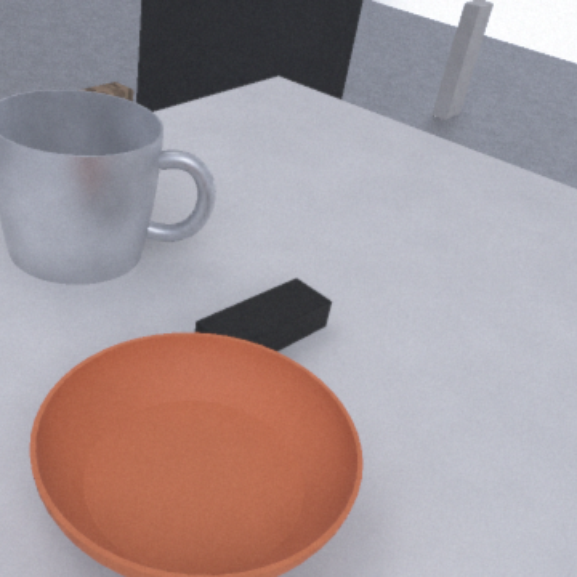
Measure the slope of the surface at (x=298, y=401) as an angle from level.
55 degrees
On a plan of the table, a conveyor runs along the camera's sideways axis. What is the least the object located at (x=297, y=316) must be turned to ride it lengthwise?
46 degrees
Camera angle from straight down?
57 degrees
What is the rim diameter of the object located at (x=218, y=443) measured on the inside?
5 inches
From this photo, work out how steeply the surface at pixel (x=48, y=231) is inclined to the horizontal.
84 degrees
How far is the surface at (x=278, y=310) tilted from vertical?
90 degrees
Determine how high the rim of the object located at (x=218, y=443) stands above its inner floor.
1 inch
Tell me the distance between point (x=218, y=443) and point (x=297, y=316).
3 inches
